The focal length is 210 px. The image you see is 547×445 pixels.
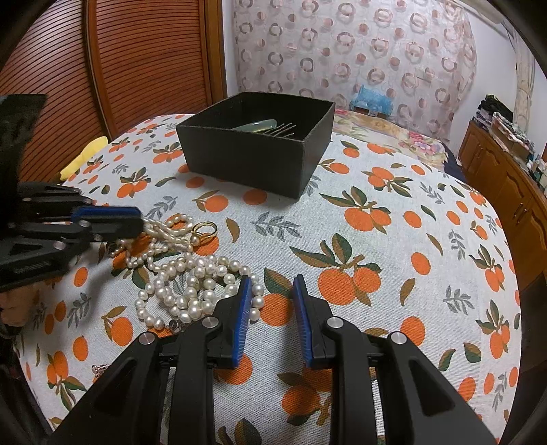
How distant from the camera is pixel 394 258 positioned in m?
0.140

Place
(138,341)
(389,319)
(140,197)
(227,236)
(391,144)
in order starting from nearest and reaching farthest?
(138,341) → (389,319) → (227,236) → (140,197) → (391,144)

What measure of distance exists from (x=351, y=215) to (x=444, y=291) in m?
0.103

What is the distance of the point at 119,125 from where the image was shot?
657 millimetres

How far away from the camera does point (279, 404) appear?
0.277 feet

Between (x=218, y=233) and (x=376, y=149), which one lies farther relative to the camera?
(x=376, y=149)

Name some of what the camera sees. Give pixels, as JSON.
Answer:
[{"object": "large pearl necklace", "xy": [191, 291]}]

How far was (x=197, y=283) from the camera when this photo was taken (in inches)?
5.09

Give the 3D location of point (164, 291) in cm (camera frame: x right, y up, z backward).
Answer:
(-7.1, -4.0, -12.1)

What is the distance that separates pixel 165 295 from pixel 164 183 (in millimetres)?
134

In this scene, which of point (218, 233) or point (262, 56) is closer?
point (218, 233)

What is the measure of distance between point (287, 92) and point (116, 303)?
2.202 metres

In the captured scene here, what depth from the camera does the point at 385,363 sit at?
0.059 m

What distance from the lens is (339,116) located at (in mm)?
1073

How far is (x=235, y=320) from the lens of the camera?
0.268 feet

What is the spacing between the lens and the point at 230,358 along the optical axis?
6.5 cm

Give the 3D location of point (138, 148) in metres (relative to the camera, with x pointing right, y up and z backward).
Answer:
(-0.215, 0.132, -0.271)

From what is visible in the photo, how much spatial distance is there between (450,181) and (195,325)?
322mm
